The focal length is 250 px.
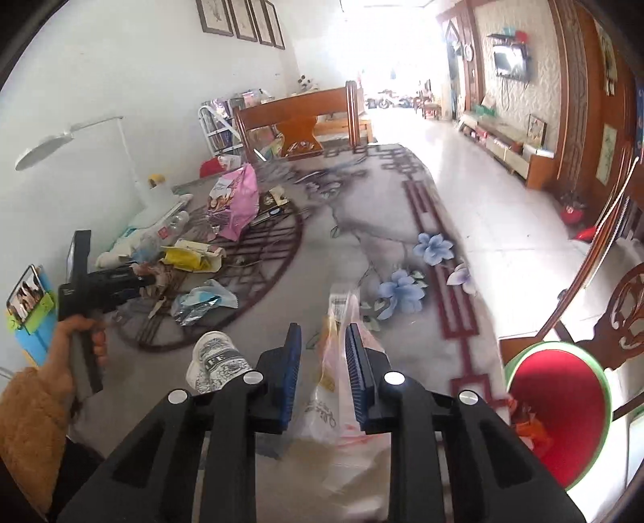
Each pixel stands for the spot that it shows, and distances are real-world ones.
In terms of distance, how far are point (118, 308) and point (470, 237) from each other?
1746 millimetres

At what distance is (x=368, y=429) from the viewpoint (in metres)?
0.067

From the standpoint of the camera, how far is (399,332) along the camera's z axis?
242mm

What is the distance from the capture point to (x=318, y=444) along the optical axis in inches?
6.93

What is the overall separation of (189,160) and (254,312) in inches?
41.52

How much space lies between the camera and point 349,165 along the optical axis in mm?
579

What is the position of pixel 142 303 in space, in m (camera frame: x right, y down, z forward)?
(-0.329, 0.058, 0.362)

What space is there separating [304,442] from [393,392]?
0.159m

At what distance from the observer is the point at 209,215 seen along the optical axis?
40.9cm

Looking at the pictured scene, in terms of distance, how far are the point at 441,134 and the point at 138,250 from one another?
12.880ft

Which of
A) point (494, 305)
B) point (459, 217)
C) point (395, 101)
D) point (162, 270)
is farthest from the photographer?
point (395, 101)

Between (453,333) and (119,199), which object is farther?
(119,199)

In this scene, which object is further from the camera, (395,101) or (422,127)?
(395,101)

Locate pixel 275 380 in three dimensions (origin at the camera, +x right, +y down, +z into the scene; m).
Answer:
(-0.017, 0.038, 0.079)

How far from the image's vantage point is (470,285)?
261 mm

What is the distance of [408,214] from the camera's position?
15.17 inches

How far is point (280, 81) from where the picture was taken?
2.113 meters

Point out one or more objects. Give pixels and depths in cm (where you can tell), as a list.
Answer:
- wooden chair (628, 314)
- silver-blue wrapper (203, 307): 28.4 cm
- printed paper cup (217, 362): 20.3 cm
- strawberry-print snack bag (333, 386)
